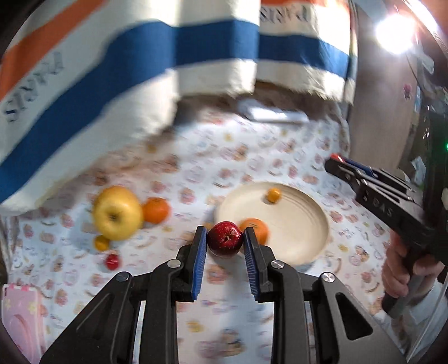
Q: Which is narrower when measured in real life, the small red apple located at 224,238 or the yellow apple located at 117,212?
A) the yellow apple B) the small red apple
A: B) the small red apple
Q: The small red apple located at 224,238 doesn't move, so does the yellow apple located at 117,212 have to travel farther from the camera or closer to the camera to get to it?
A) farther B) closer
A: B) closer
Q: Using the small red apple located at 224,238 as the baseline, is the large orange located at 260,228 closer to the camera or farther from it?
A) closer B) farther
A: B) farther
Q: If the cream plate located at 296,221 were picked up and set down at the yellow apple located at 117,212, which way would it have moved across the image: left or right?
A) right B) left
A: B) left
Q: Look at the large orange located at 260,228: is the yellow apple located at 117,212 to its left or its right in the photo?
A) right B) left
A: B) left
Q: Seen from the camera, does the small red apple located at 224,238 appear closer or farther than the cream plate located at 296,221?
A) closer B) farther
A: A) closer
